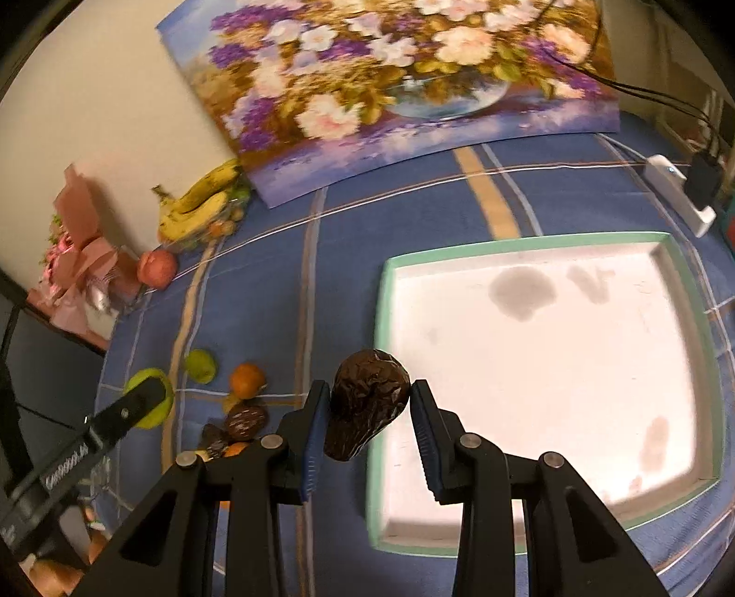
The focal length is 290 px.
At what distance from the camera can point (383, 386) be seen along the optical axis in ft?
0.37

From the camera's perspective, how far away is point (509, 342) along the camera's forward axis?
0.655 ft

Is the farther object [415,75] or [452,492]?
[415,75]

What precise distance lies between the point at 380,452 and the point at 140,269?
1.918ft

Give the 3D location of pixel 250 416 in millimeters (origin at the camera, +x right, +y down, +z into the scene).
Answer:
(-107, 107, 228)

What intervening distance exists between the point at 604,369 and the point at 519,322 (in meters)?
0.08

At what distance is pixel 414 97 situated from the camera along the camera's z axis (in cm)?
29.1

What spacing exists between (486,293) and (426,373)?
0.09 metres

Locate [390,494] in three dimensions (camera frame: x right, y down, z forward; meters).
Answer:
(0.017, 0.145, 0.175)

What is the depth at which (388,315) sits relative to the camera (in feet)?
0.76

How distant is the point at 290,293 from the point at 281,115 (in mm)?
243

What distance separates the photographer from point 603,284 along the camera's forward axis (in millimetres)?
186

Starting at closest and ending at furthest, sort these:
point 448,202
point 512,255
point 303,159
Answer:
point 512,255, point 448,202, point 303,159

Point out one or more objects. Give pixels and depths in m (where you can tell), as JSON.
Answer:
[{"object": "white tray", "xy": [545, 367], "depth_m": 0.179}, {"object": "small green fruit", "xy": [200, 366], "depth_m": 0.277}, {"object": "white power strip", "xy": [677, 193]}, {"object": "dark wrinkled avocado", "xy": [366, 405], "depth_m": 0.112}]

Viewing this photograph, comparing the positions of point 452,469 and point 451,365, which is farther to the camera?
point 451,365

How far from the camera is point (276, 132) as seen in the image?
331mm

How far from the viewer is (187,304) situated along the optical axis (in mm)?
390

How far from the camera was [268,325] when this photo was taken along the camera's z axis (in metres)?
0.30
